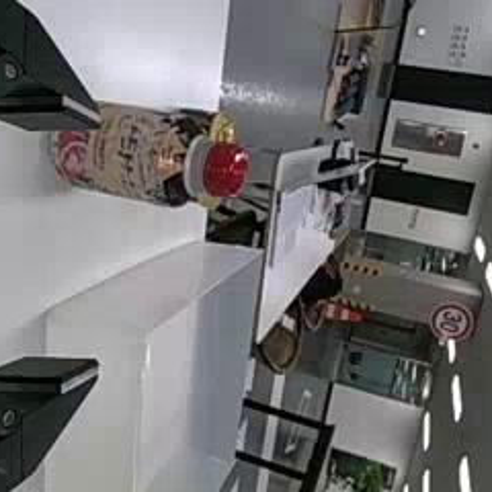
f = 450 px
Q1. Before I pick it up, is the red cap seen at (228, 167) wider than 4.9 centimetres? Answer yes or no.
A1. no

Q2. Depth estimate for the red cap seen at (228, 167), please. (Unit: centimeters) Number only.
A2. 28.6

